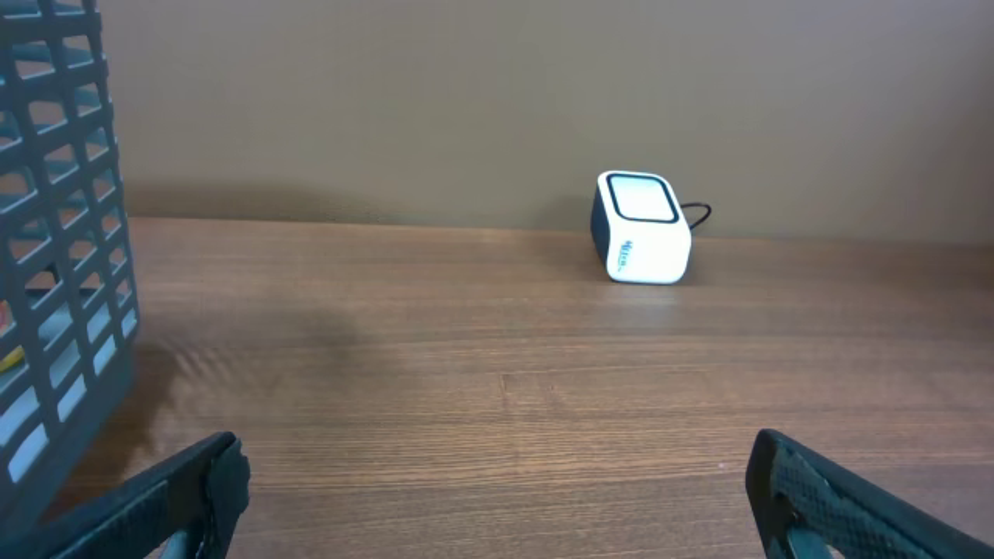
lateral delta fingertips to the basket at [67, 277]
Answer: Around 213 millimeters left.
Range to the basket at [67, 277]?
Answer: Its depth is about 247 millimeters.
